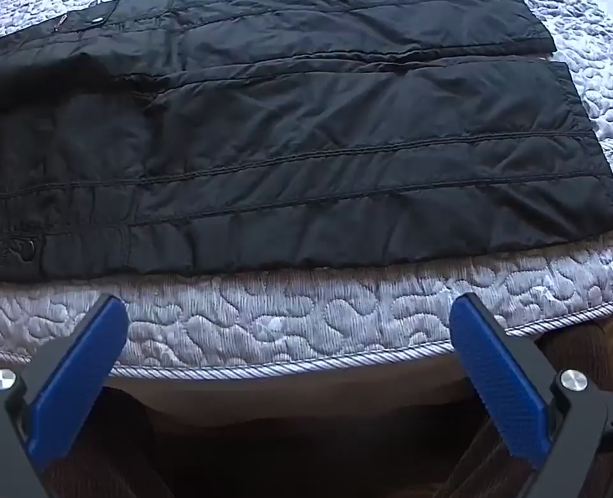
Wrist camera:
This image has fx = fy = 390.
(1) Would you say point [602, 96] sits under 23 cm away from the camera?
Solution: No.
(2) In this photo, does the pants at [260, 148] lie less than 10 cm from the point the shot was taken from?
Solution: No.
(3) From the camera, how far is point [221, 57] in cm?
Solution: 28.7
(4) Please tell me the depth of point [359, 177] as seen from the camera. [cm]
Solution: 24.5
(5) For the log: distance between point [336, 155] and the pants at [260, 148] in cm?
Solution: 5.1
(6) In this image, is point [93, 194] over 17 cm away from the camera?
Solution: Yes.
